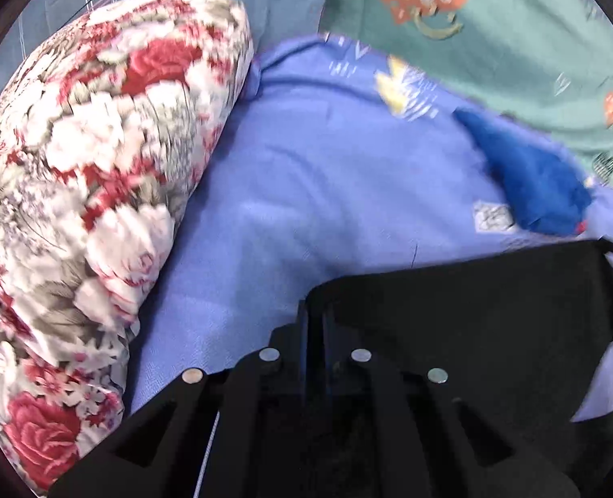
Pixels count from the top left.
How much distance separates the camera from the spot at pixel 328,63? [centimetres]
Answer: around 26.2 cm
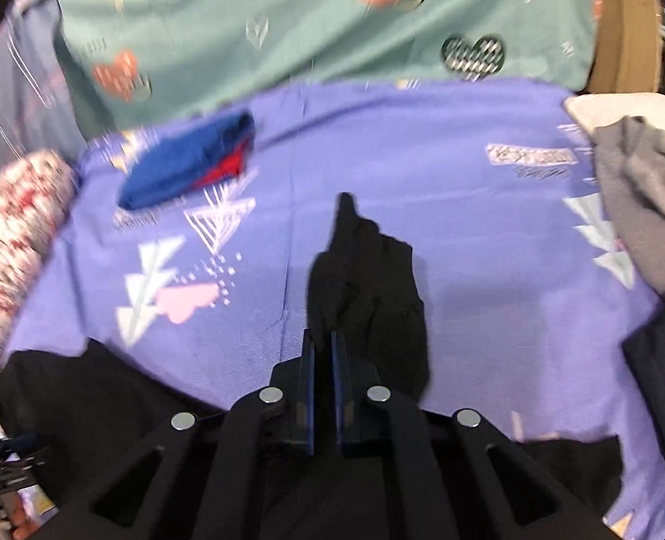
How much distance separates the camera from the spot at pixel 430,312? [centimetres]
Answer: around 24.6 cm
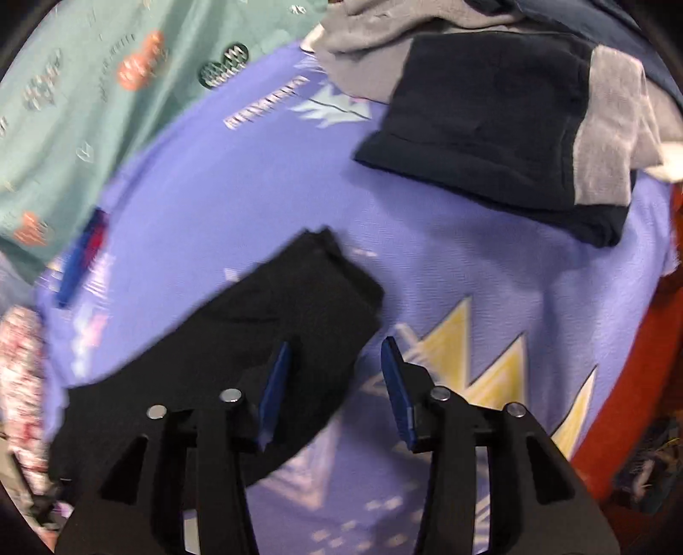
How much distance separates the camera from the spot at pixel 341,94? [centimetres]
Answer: around 32.9 cm
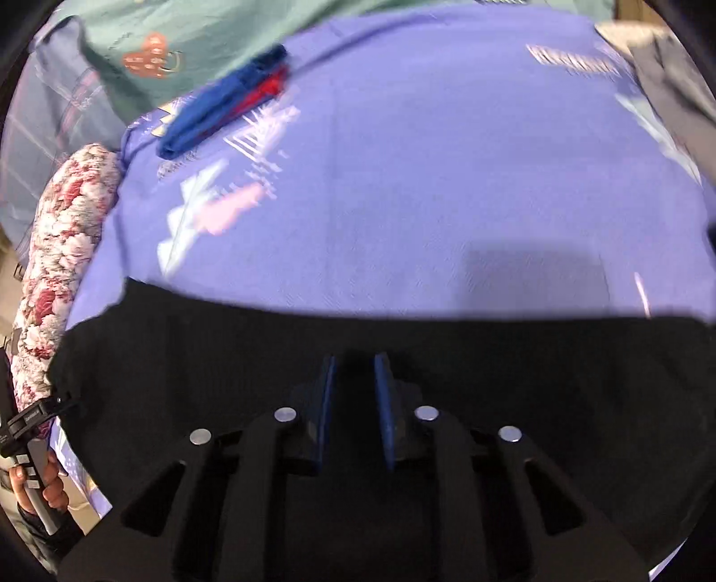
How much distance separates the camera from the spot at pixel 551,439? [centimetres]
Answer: around 8.6 cm
